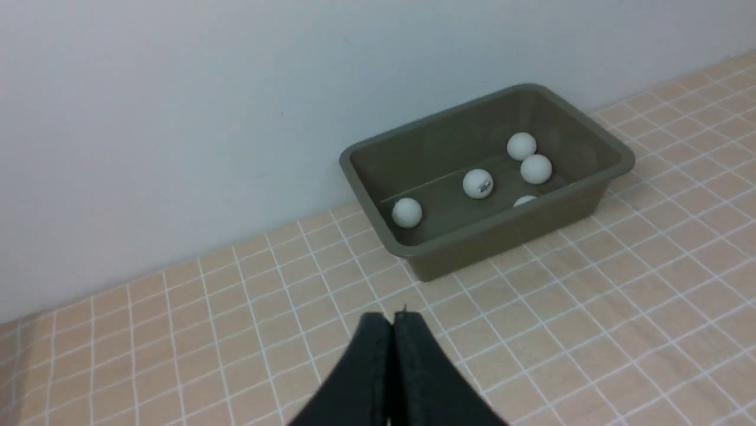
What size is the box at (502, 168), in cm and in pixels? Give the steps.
True size ≈ 30.5 cm
Endpoints: (369, 221), (604, 129)
Size in pixels = √((604 − 369)² + (221 − 129)²) = 252 px
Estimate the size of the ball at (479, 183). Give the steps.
True size ≈ 3.9 cm
Endpoints: (462, 183), (492, 183)
Size in pixels = 492 − 462 = 30 px
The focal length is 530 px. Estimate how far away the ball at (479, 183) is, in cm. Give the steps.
Depth = focal length × true size ÷ size in pixels = 530 × 3.9 ÷ 30 = 68.9 cm
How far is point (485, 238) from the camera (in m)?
0.602
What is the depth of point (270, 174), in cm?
70.7
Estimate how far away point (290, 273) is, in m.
0.685
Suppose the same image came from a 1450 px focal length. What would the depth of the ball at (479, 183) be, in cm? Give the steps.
Depth = focal length × true size ÷ size in pixels = 1450 × 3.9 ÷ 30 = 188.5 cm
